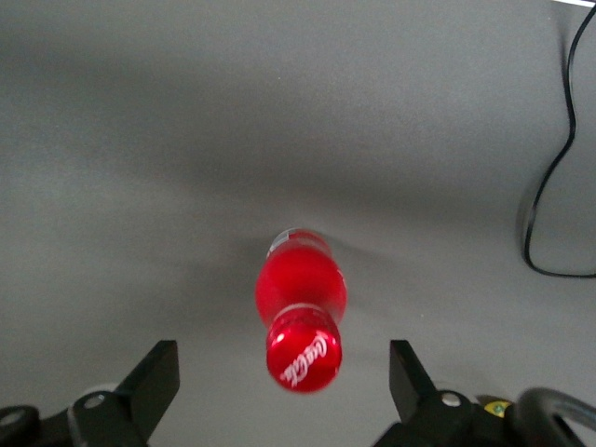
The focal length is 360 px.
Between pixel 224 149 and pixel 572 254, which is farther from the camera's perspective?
pixel 572 254

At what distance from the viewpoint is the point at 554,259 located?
0.314 meters

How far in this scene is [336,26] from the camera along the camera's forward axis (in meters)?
0.289

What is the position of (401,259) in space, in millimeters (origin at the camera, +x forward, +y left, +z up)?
(308, -85, -30)

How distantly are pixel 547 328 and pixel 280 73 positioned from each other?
322mm

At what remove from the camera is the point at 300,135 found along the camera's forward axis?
29.5 centimetres

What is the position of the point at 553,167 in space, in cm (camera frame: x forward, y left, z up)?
(30.6, -21.7, 4.9)

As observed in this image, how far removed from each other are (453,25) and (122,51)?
0.884ft

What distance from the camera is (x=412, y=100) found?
0.297 meters

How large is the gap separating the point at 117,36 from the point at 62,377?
0.286 meters

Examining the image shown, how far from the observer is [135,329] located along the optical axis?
30.2cm

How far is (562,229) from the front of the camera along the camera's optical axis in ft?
1.025

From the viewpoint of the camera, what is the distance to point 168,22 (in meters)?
0.282

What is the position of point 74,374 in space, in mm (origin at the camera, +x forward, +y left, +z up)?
(303, 194, -129)

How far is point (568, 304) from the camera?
12.53 inches

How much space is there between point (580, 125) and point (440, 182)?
13.2 centimetres

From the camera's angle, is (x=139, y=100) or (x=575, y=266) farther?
(x=575, y=266)

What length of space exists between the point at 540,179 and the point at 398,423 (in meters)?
0.305

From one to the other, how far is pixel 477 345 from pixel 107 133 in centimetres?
36.3

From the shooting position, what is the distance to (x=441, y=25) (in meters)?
0.293
